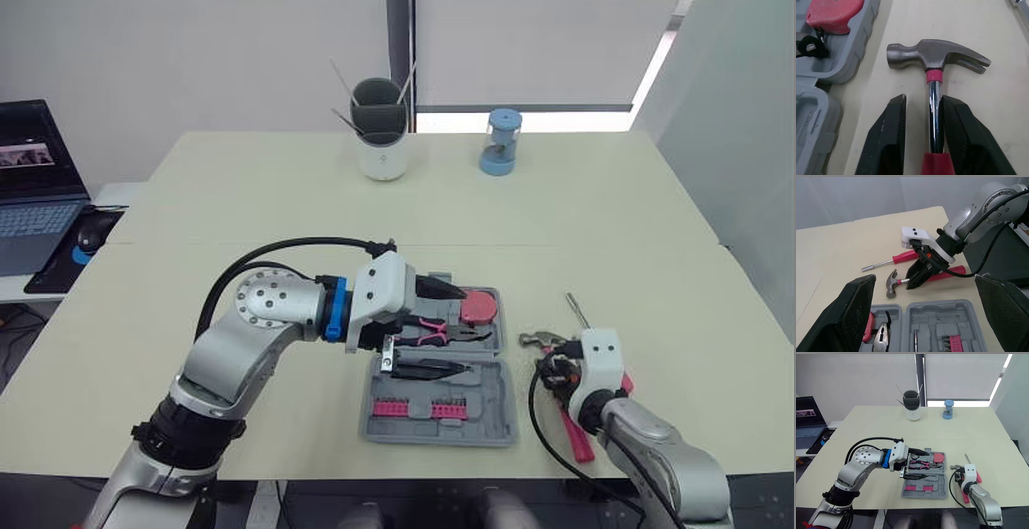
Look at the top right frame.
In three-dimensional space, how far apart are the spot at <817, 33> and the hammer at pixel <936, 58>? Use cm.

11.5

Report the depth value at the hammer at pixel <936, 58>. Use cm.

10.6

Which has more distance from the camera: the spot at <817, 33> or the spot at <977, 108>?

spot at <817, 33>

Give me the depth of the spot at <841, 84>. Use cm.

12.0

